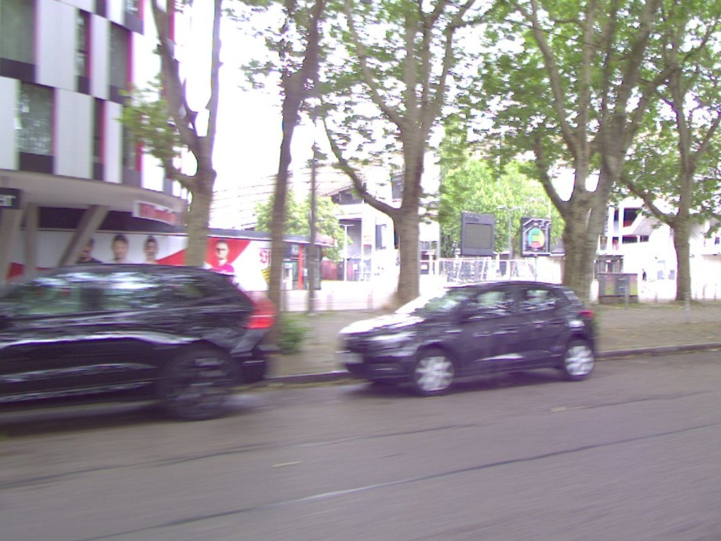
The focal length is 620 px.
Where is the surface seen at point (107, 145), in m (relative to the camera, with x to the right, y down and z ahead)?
(-9.74, -4.66, 24.66)

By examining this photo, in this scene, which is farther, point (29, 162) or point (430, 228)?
point (430, 228)

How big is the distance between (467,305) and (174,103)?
41.0ft

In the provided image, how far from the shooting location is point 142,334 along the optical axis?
6.55 metres

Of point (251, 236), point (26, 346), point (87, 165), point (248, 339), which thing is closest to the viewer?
point (26, 346)

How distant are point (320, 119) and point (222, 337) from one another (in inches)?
690

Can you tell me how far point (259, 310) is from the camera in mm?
7210

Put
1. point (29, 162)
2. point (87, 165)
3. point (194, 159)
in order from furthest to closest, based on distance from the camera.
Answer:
point (87, 165) → point (29, 162) → point (194, 159)

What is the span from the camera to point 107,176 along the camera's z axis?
24.7 meters

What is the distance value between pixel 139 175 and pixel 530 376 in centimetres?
2128

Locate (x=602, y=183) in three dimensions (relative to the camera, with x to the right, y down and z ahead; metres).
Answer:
(5.76, -1.97, 14.18)

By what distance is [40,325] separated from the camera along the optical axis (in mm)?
6264

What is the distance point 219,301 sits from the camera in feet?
23.4

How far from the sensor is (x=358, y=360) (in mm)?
8301

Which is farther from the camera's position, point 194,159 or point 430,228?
point 430,228

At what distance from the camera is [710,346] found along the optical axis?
42.6 feet

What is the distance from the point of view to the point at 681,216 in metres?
27.0

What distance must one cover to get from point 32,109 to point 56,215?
10436 millimetres

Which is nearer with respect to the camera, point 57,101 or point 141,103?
point 141,103

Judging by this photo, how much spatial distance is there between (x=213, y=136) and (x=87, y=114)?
897 cm

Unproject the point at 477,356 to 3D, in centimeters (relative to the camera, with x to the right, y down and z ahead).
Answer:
(162, 114, 840)

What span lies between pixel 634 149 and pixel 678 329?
20.9 m

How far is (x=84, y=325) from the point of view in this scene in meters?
6.50
